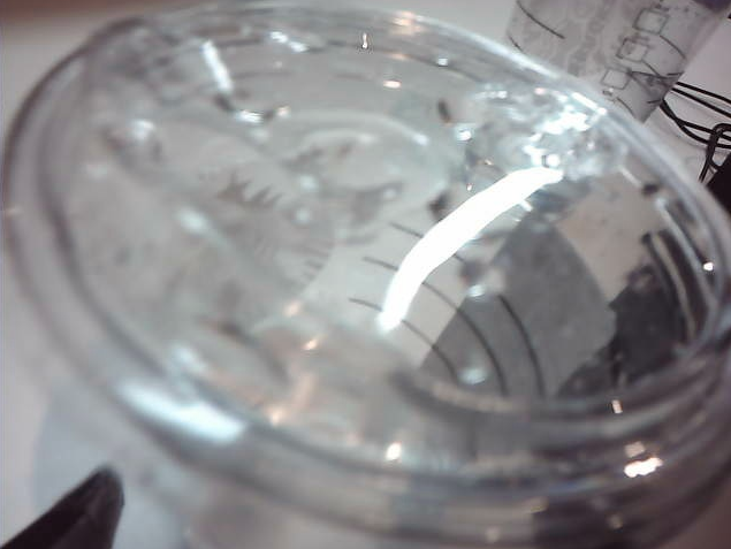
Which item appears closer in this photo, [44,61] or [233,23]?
[44,61]

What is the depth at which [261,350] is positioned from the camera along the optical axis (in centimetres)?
19.1

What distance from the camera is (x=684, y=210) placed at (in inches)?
12.35

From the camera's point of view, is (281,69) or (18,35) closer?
(18,35)

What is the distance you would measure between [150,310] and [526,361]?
0.492 ft

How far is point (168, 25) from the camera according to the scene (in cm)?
30.9

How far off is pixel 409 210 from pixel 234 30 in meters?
0.17

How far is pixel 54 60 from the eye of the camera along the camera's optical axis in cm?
25.9

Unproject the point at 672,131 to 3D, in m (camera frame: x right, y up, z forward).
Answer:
(0.240, 0.111, 0.406)

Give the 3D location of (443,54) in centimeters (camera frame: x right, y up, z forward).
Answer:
(5.6, 15.7, 37.4)

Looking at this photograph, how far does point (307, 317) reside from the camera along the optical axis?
0.676 feet

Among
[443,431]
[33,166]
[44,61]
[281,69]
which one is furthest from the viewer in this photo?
[281,69]

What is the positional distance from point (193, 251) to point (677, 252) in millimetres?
249

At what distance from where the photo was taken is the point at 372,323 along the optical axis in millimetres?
213

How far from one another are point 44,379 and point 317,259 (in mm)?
115

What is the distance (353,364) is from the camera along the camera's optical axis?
19.3 cm

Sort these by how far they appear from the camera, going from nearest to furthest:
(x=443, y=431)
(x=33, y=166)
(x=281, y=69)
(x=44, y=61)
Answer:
(x=443, y=431), (x=33, y=166), (x=44, y=61), (x=281, y=69)

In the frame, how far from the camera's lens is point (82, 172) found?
0.746 feet

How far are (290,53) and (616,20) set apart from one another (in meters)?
0.20

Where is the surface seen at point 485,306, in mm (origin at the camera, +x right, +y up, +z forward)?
(53, -14, 231)

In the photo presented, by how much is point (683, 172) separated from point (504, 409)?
0.756 feet

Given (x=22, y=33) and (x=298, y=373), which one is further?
(x=22, y=33)

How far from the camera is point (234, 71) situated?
0.30 metres
